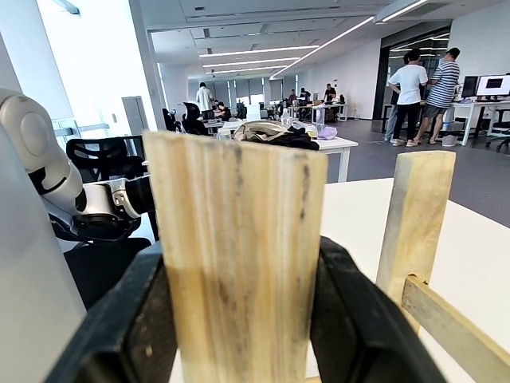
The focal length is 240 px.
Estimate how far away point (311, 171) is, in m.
0.062
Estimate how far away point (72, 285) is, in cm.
20.1
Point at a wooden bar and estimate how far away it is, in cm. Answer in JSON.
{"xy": [240, 203], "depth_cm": 6.4}
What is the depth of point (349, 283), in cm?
6.2
